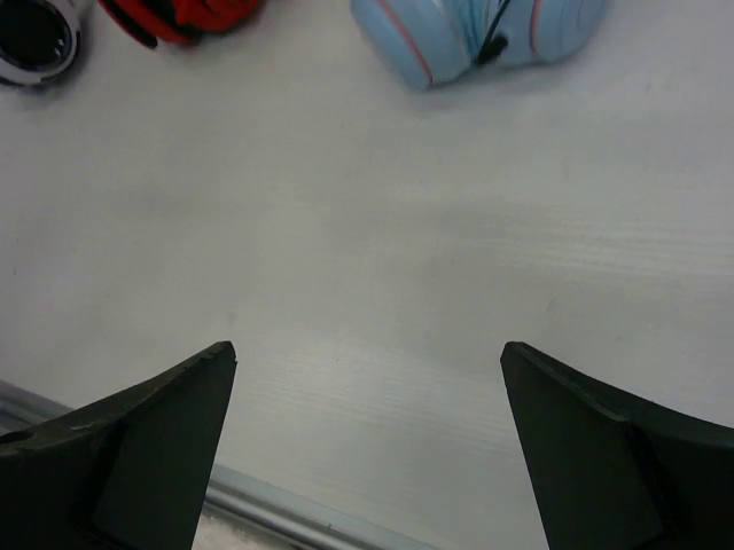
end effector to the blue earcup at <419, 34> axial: 17.1 centimeters
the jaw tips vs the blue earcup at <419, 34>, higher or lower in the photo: Lower
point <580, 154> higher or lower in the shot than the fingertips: Higher
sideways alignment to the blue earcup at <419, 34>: Right 2.8 centimeters
